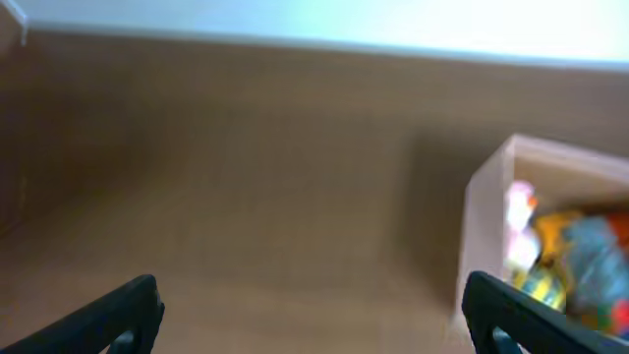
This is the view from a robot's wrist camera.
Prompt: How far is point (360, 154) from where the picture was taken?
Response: 466 mm

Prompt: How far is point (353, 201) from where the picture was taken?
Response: 430 mm

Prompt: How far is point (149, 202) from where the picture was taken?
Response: 425 mm

